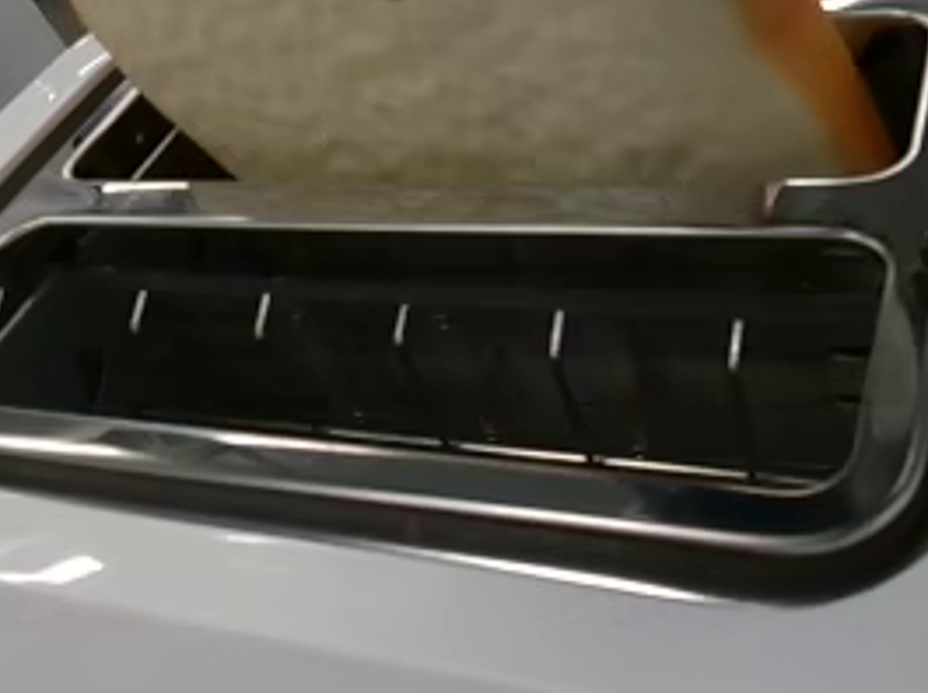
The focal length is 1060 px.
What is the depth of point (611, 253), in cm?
13.7
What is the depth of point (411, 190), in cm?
15.2
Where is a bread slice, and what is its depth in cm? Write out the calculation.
Pixel: (485, 75)
Endpoints: (141, 89), (866, 89)
Size in pixels = 866 - 141 = 725 px
Physical size ≈ 10.1 cm
Distance from the camera = focal length × physical size / size in pixels = 1060 × 10.1 / 725 = 14.8 cm
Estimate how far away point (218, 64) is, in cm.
14.6
